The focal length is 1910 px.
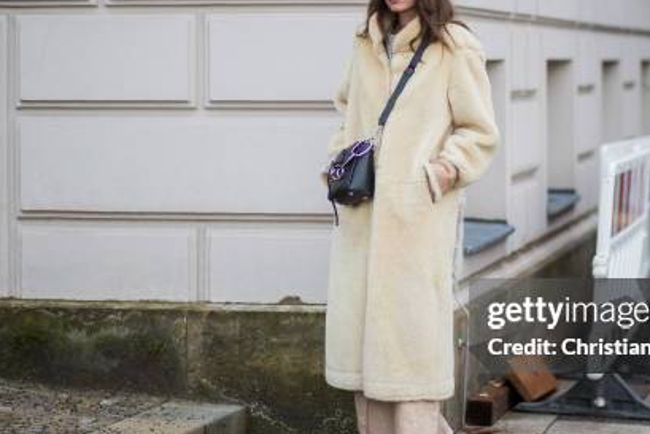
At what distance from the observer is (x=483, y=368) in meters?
9.47

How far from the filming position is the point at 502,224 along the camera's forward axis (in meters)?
10.4

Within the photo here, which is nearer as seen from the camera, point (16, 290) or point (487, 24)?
point (16, 290)

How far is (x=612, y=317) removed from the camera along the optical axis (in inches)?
389

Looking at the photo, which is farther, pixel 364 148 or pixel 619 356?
pixel 619 356

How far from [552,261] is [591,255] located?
1733mm

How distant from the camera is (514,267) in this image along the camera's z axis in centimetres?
1065

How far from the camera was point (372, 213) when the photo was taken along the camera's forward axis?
7170 mm

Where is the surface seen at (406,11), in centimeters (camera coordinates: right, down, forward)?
(31, -77, 721)

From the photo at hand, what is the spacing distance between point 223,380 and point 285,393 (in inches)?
11.0

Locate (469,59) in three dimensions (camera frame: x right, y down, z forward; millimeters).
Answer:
(547, -595, 7218)

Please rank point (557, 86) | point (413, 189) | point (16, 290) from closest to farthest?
point (413, 189), point (16, 290), point (557, 86)

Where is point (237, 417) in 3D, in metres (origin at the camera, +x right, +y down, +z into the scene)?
(-0.37, 0.85, 8.09)

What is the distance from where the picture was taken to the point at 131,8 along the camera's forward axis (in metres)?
8.36

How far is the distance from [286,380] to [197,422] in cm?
53

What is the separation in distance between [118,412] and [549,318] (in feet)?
13.1

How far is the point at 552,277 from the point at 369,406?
4489 mm

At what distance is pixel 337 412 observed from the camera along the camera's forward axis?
8111 mm

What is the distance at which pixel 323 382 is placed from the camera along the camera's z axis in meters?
8.11

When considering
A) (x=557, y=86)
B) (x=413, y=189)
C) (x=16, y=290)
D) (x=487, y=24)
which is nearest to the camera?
(x=413, y=189)

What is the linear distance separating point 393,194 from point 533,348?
11.7ft

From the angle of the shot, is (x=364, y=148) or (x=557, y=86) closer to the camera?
(x=364, y=148)

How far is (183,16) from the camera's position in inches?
327
